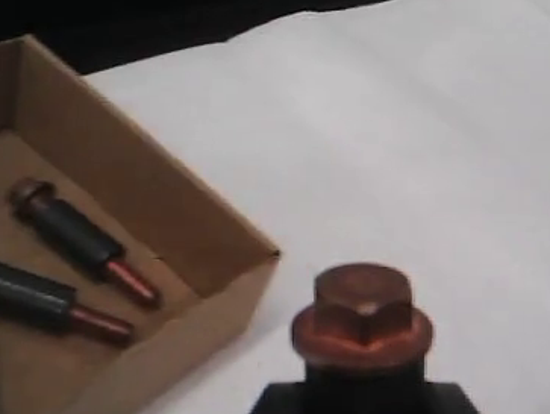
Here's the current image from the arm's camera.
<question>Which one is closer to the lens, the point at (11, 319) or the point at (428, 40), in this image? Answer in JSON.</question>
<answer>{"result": "point at (11, 319)"}</answer>
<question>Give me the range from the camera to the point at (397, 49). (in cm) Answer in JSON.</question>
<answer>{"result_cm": 53.6}</answer>
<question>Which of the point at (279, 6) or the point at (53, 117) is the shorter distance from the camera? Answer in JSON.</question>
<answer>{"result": "point at (53, 117)"}</answer>
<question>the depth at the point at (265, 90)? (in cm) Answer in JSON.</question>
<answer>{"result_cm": 44.0}</answer>
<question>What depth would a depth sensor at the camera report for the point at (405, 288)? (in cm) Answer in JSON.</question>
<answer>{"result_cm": 10.2}</answer>
